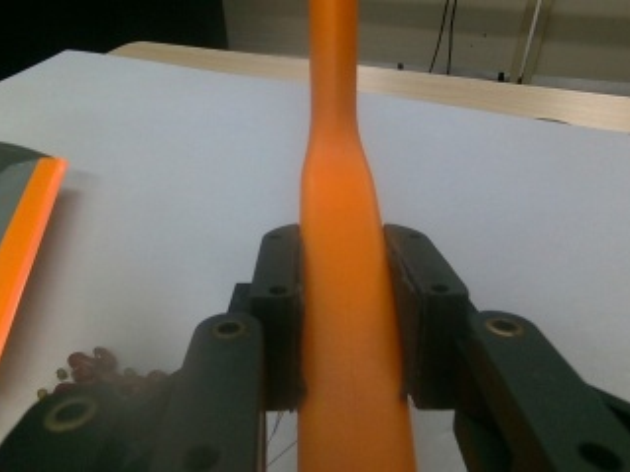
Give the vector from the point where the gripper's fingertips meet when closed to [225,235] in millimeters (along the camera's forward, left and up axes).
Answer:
(132, 57, 7)

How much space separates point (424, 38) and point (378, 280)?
137.8 centimetres

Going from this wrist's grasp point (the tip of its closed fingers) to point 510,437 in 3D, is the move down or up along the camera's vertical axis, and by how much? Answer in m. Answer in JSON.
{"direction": "down", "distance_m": 0.019}

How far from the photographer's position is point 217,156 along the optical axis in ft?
1.015

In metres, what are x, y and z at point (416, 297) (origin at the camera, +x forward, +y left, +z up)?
(0.079, -0.019, -0.011)

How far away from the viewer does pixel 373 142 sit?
0.999ft

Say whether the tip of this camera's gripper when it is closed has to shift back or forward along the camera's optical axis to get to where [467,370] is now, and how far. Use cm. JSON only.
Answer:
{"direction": "back", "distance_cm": 4.1}

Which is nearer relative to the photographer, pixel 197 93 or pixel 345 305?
pixel 345 305

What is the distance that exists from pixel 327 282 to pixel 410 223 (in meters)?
0.157

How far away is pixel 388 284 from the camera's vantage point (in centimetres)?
9.4

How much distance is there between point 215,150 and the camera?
1.036 feet

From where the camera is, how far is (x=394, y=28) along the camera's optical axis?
51.79 inches

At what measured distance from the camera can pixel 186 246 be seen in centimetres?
24.1

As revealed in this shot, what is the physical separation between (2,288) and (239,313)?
18.7 cm

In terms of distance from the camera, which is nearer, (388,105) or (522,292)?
(522,292)

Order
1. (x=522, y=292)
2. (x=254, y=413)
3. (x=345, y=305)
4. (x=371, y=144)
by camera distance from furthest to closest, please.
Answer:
(x=371, y=144), (x=522, y=292), (x=345, y=305), (x=254, y=413)

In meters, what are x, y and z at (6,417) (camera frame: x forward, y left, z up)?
(0.173, 0.128, -0.076)

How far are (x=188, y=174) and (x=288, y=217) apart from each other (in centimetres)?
9.1

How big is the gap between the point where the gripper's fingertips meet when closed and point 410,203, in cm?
15.1

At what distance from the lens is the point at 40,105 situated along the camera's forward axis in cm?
40.8

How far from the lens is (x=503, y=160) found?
0.277 metres

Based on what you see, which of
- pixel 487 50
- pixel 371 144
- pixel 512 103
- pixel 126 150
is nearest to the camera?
pixel 371 144

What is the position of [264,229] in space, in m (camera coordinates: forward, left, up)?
(0.246, 0.029, 0.004)

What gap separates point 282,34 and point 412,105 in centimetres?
125.9

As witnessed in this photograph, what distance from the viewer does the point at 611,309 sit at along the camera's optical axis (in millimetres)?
190

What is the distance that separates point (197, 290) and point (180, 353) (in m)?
0.037

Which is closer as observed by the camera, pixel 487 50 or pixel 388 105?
pixel 388 105
